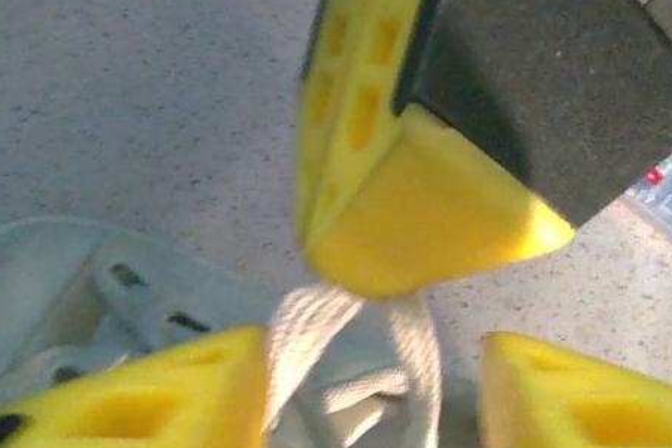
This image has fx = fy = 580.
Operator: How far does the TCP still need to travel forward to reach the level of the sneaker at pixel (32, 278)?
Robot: 8.9 cm
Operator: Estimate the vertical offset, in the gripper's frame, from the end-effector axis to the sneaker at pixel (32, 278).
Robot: Down: 5.8 cm
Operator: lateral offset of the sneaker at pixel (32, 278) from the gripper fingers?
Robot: Left: 12.0 cm
